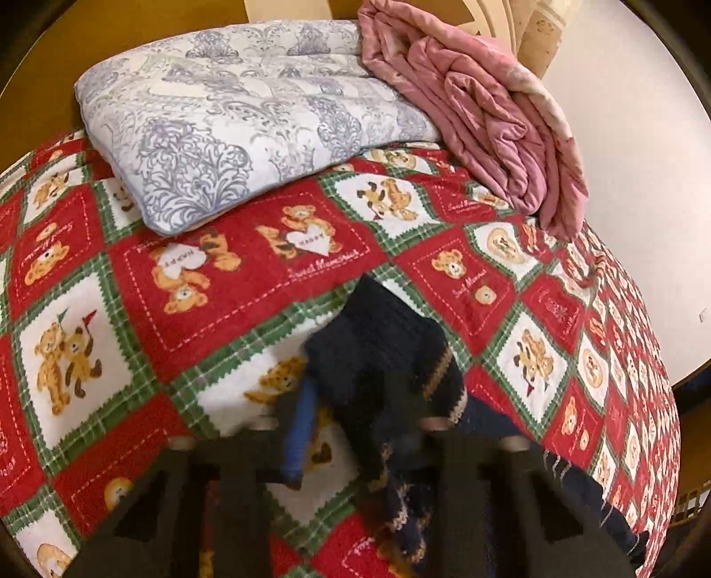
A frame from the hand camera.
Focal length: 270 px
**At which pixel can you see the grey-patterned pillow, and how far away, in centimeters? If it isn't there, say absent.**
(230, 119), 12.9 cm

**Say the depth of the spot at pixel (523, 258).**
24.8 cm

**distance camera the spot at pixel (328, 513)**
8.8 cm

